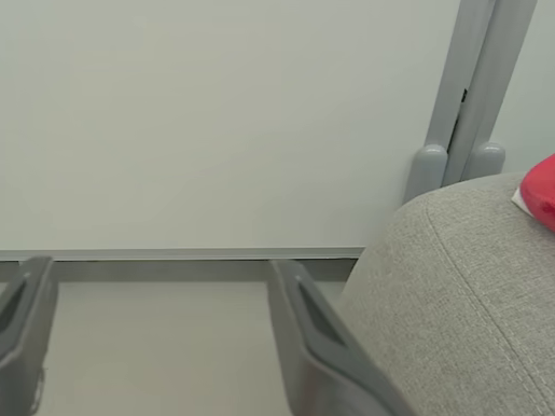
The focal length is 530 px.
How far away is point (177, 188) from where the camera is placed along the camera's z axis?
707 millimetres

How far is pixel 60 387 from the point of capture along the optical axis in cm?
62.6

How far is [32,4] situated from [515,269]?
524 millimetres

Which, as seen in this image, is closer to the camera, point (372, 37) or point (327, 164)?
point (372, 37)

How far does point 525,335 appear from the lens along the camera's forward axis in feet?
1.043

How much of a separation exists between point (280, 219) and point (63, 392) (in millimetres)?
373

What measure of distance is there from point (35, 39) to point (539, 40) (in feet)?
1.858

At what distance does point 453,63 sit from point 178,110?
318mm

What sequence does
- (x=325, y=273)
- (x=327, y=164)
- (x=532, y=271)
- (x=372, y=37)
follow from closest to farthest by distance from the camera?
(x=532, y=271) < (x=372, y=37) < (x=327, y=164) < (x=325, y=273)

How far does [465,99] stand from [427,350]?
0.431 meters

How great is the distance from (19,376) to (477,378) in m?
0.289

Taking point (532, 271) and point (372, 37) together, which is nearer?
point (532, 271)

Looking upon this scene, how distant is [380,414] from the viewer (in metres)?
0.075

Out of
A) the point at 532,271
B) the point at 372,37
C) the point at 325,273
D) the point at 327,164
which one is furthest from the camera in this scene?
the point at 325,273

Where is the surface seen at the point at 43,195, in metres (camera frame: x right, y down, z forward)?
(-0.317, -0.018, 0.681)

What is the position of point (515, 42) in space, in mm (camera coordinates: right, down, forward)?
(257, -183, 669)

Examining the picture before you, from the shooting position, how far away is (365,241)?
31.44 inches

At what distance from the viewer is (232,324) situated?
0.753 meters

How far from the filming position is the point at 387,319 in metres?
0.400

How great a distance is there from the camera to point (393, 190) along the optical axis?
755mm

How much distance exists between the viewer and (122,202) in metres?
0.706

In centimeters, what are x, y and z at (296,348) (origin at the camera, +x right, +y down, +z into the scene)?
(0.3, 2.3, 8.8)
